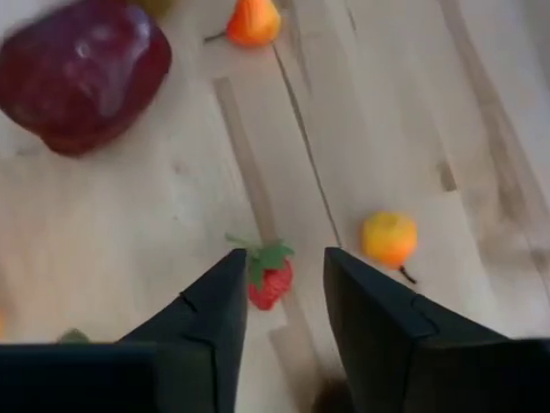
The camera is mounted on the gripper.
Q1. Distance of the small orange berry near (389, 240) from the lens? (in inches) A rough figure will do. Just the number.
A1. 8

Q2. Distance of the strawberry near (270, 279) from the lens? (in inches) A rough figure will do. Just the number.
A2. 8

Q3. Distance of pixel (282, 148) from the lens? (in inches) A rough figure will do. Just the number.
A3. 9

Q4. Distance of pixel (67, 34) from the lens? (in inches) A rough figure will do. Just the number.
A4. 6

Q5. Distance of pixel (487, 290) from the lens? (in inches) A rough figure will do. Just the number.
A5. 10

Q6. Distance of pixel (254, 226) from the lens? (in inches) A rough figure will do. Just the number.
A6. 9

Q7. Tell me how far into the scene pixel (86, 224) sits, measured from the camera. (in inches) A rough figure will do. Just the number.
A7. 8

